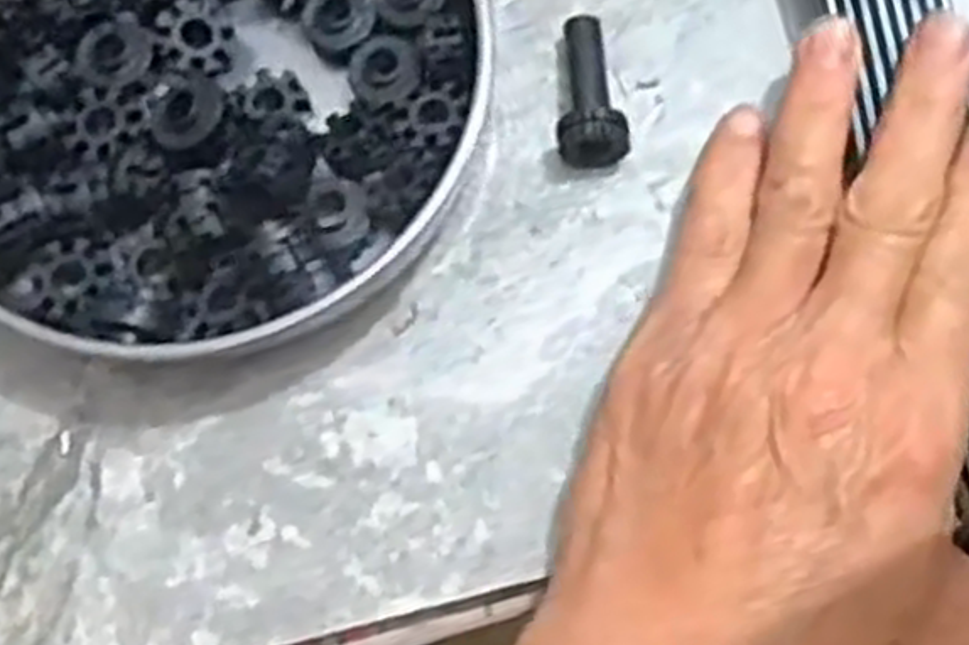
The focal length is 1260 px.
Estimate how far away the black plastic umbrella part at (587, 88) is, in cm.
31.5
